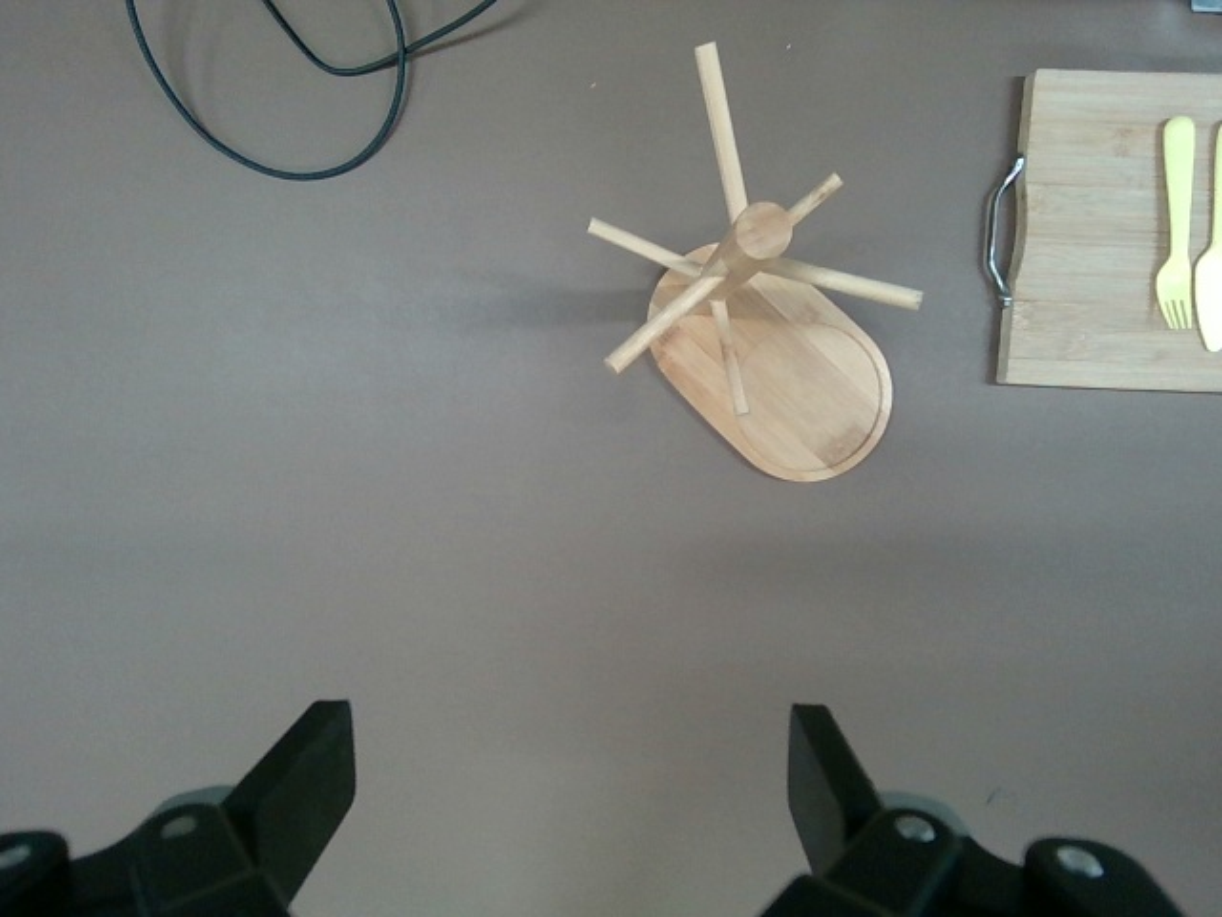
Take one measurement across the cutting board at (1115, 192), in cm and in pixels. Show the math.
Physical size: about 23.6 cm
Edges: (1109, 386), (1119, 73)
Apparent size = sqrt((1119 - 1109)^2 + (386 - 73)^2) = 313 px
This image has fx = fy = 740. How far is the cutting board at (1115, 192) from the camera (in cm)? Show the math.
Depth = focal length * physical size / apparent size = 740 * 23.6 / 313 = 55.8 cm
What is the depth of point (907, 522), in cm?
61.5
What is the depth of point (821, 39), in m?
0.572
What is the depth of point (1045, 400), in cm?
60.2
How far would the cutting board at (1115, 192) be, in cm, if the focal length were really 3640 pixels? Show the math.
Depth = focal length * physical size / apparent size = 3640 * 23.6 / 313 = 274.5 cm
